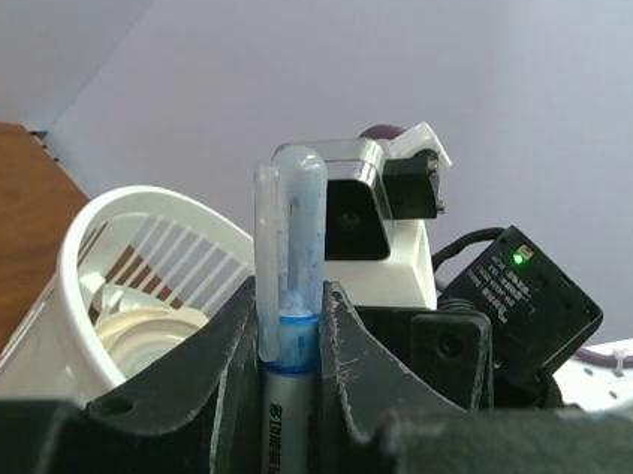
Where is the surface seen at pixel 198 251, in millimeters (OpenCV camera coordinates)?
(-155, 19, 771)

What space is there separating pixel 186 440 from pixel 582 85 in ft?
2.601

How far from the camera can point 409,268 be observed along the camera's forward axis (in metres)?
0.212

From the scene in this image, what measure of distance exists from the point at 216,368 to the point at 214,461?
0.022 meters

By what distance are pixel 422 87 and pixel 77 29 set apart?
49.3 centimetres

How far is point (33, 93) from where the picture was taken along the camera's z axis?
846 millimetres

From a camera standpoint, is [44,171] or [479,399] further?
[44,171]

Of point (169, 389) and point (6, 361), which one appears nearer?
point (169, 389)

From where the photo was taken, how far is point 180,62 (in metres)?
0.880

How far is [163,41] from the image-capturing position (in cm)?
88.5

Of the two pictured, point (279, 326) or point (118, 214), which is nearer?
point (279, 326)

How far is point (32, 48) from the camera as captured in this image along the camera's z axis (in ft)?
2.535

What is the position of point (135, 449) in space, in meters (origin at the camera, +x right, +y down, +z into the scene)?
(-0.013, 0.015, 0.042)

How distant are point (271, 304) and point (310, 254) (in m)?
0.012

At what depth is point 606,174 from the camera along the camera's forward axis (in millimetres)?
733

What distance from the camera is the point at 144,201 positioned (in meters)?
0.616

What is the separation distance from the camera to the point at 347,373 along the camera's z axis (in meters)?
0.088

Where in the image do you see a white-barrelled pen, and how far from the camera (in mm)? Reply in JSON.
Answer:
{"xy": [288, 268], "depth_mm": 114}
